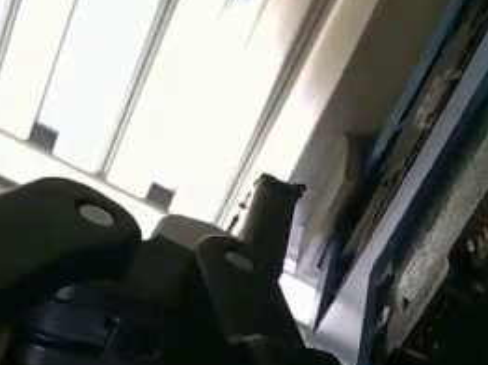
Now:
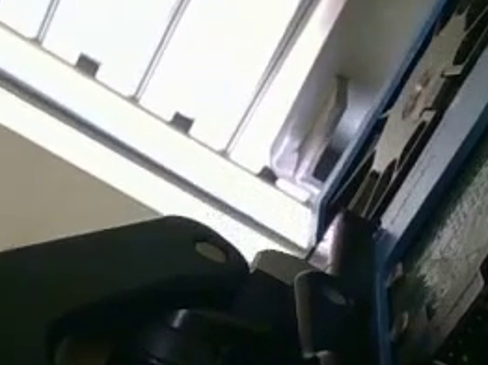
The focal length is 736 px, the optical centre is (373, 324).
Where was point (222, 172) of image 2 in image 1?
hidden
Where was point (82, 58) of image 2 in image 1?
[37, 129]
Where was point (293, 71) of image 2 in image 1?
[291, 131]
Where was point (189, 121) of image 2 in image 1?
[168, 194]
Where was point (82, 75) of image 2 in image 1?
[37, 150]
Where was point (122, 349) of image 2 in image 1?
on the gripper
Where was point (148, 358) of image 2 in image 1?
on the gripper
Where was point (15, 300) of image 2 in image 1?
on the gripper
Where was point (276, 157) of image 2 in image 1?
hidden
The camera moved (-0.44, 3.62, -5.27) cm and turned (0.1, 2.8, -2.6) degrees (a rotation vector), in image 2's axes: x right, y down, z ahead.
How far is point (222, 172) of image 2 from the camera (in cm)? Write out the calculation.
Same point in image 1: hidden, so can't triangulate
Depth by eye ≈ 30.4 cm
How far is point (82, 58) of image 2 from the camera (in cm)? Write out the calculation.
Same point in image 1: (37, 129)
Lens distortion: small
Corrected for the turn = (37, 129) rotated by (-0.1, -2.8, 2.6) degrees = (2, 110)
Parallax in x = 2 − 82 = -80 px
Pixels from centre = 2 − 373 = -371 px
Depth = (focal length × move right − pixels from centre × move ahead) / parallax = (736 × (-0.44) − (-371) × (-5.27)) / (-80) = (-323.84 − 1955.17) / (-80) = -2279.01 / (-80) = 28.5 cm
